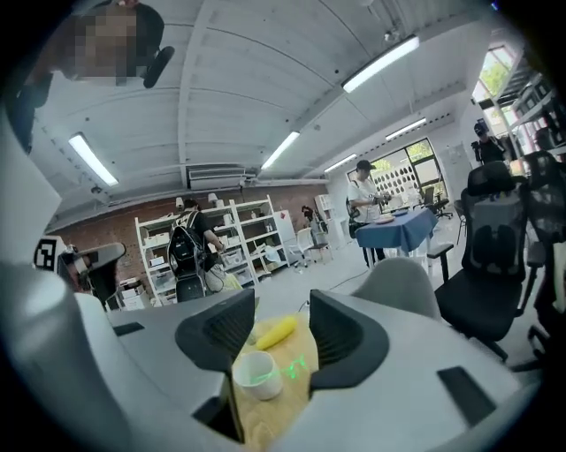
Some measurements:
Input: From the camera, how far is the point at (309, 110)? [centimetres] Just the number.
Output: 194.3
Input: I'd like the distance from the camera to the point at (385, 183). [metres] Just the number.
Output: 4.741
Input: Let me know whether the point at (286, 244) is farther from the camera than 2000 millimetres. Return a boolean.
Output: true
